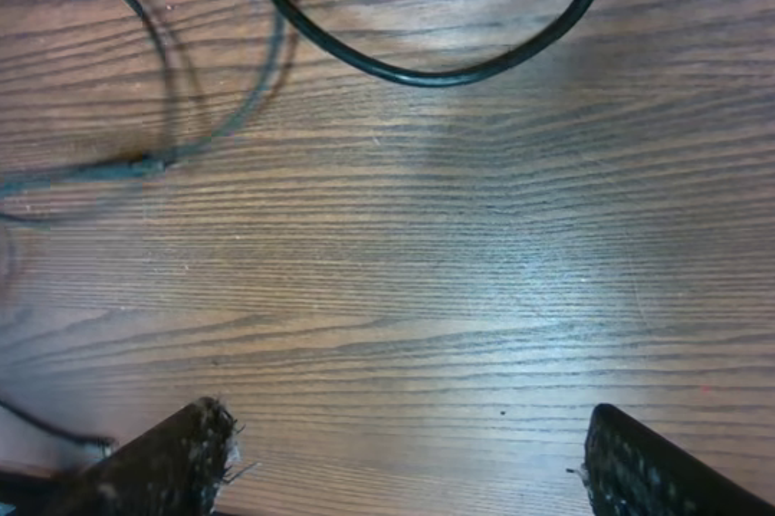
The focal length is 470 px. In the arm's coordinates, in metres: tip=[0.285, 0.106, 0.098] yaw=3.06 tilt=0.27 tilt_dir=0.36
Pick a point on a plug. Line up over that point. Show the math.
Plug: pixel (138, 168)
Going straight down, the gripper lands at: (481, 209)
Error right in the picture ≈ -0.164 m
Error up in the picture ≈ 0.000 m
Picture right, in the arm's axes = (cos(yaw), sin(yaw)) = (cos(3.06), sin(3.06)) = (-0.997, 0.082)
Picture up, in the arm's axes = (-sin(yaw), cos(yaw)) = (-0.082, -0.997)
Move = error right * picture right + error up * picture up = -0.164 * (-0.997, 0.082) + 0.000 * (-0.082, -0.997) = (0.164, -0.013) m
Target = tip + move = (0.285, 0.106) + (0.164, -0.013) = (0.449, 0.093) m
Distance to move = sqrt(0.164^2 + (-0.013)^2) = 0.165 m
Already lined up (within 0.02 m)? 0.165 >= 0.02, so no
